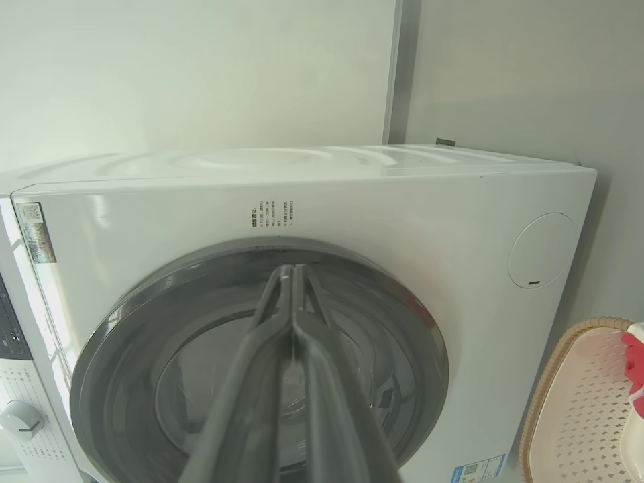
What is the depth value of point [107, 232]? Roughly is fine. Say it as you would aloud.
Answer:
Thirty-six centimetres.
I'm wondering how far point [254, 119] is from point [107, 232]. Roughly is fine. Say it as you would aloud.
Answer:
Sixty-nine centimetres.
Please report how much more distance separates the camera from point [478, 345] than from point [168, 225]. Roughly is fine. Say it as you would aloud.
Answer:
Fifteen centimetres.
